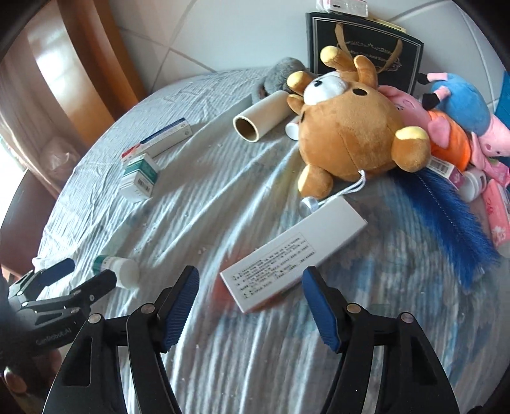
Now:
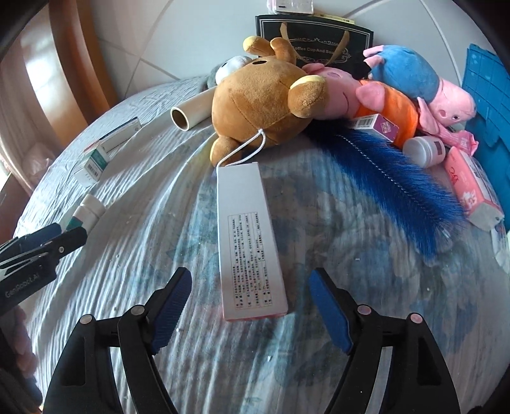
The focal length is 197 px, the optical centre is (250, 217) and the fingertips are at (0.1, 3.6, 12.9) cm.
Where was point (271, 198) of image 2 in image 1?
[359, 235]
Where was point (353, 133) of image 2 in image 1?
[427, 174]
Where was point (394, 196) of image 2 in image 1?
[450, 234]
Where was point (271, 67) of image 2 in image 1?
[376, 105]
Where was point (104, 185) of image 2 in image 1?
[161, 203]
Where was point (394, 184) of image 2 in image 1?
[452, 226]
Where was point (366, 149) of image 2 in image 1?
[436, 193]
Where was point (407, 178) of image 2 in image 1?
[461, 220]
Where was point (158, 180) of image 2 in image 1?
[233, 205]
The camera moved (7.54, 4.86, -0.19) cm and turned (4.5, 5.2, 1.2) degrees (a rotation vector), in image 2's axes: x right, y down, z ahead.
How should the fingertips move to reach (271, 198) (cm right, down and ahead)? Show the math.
Same point in image 1: (359, 235)
Lens distortion: too large to triangulate
Depth by eye ≈ 18.0 cm
Right of the camera = (x - centre x) × depth / focal length = (271 - 250) × 18.0 / 197 = 1.9 cm
Down from the camera = (y - centre y) × depth / focal length = (198 - 217) × 18.0 / 197 = -1.7 cm
Offset = (right, down, depth) - fingertips = (1.9, -1.7, 18.0) - (0.1, 3.6, 12.9) = (1.8, -5.3, 5.1) cm
Between the fingers? no
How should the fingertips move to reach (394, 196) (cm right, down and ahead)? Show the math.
Same point in image 1: (450, 234)
Lens distortion: too large to triangulate
Depth by eye ≈ 15.1 cm
Right of the camera ≈ 13.7 cm
Down from the camera ≈ -2.0 cm
Offset = (right, down, depth) - fingertips = (13.7, -2.0, 15.1) - (0.1, 3.6, 12.9) = (13.6, -5.6, 2.2) cm
Between the fingers? no
